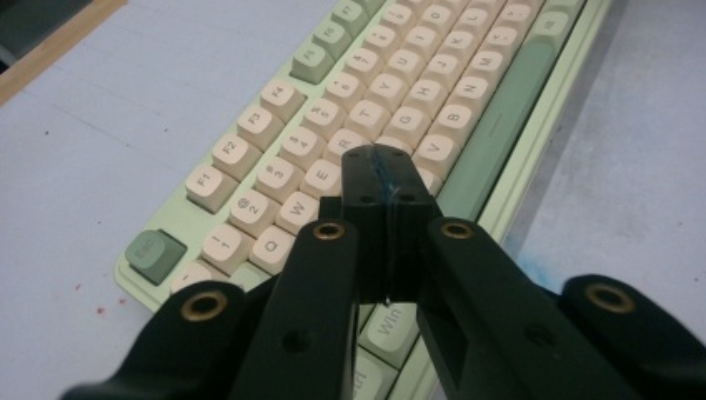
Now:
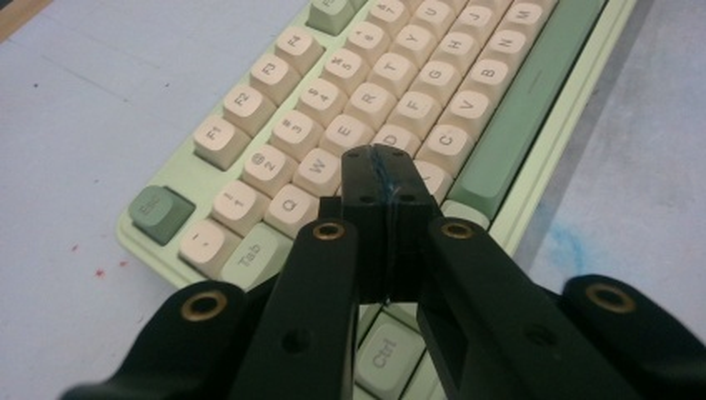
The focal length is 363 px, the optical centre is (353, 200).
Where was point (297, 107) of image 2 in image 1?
[279, 154]
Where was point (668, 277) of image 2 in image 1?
hidden
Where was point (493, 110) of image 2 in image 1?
[459, 152]
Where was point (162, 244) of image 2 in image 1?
[156, 284]
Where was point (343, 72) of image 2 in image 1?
[322, 120]
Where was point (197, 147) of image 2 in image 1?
[189, 193]
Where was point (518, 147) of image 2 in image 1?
[480, 187]
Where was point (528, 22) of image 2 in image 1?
[490, 69]
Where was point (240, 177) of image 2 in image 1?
[227, 220]
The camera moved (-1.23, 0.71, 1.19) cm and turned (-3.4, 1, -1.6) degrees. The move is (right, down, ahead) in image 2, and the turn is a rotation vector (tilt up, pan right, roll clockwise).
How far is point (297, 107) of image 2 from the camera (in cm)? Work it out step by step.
Match in image 1: (279, 154)
Lens distortion: small
With the camera's turn undone = (279, 154) rotated by (3.4, -1, 1.6) degrees = (273, 130)
Shift in x = 273 − 297 = -24 px
Pixels from centre = 273 − 353 = -80 px
Depth = (focal length × move right − pixels from centre × move ahead) / shift = (363 × (-1.23) − (-80) × 1.19) / (-24) = (-446.49 − (-95.2)) / (-24) = -351.29 / (-24) = 14.6 cm
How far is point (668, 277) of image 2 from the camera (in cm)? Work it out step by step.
Match in image 1: hidden, so can't triangulate
Depth by eye ≈ 13.1 cm
